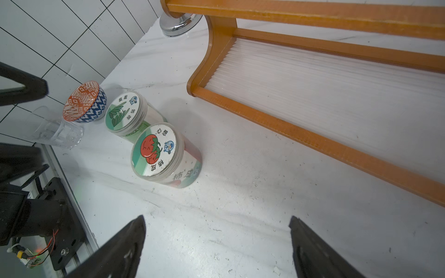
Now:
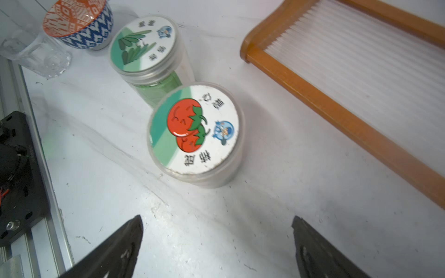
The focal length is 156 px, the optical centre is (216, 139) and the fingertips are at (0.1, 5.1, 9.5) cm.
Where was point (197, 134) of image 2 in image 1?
[156, 153]
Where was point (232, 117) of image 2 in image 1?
[172, 137]
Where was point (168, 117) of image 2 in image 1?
[140, 148]
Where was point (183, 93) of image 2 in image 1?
[147, 133]
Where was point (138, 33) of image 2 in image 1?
[119, 105]
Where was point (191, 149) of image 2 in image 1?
[154, 161]
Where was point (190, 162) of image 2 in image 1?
[153, 168]
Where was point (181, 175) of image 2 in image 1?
[150, 177]
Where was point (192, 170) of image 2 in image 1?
[155, 172]
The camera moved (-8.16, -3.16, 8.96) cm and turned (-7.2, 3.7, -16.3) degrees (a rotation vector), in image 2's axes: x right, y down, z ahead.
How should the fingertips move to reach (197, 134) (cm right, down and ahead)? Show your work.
In image 1: (156, 153)
Lens distortion: small
Corrected for the turn = (156, 153) rotated by (7.2, -3.7, 16.3) degrees = (145, 114)
Parallax in x = 145 - 197 = -52 px
Pixels from centre = 145 - 216 = -71 px
Depth = (focal length * move right - pixels from centre * move ahead) / parallax = (156 * (-8.16) - (-71) * 8.96) / (-52) = (-1272.96 - (-636.16)) / (-52) = -636.8 / (-52) = 12.2 cm
Right of the camera = (x - centre x) * depth / focal length = (197 - 216) * 12.2 / 156 = -1.5 cm
Down from the camera = (y - centre y) * depth / focal length = (134 - 139) * 12.2 / 156 = -0.4 cm
From the fingertips = (right, down, depth) - fingertips = (-1.5, -0.4, 12.2) - (0.1, 5.1, 9.5) = (-1.6, -5.5, 2.7) cm
Is that point where the fingertips would close? no
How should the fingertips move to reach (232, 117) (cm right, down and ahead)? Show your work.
In image 1: (172, 137)
Lens distortion: small
Corrected for the turn = (172, 137) rotated by (7.2, -3.7, 16.3) degrees = (166, 103)
Parallax in x = 166 - 232 = -66 px
Pixels from centre = 166 - 216 = -50 px
Depth = (focal length * move right - pixels from centre * move ahead) / parallax = (156 * (-8.16) - (-50) * 8.96) / (-66) = (-1272.96 - (-448)) / (-66) = -824.96 / (-66) = 12.5 cm
Right of the camera: about 1.3 cm
Down from the camera: about -1.6 cm
From the fingertips = (right, down, depth) - fingertips = (1.3, -1.6, 12.5) - (0.1, 5.1, 9.5) = (1.2, -6.7, 3.0) cm
Is that point where the fingertips would close? no
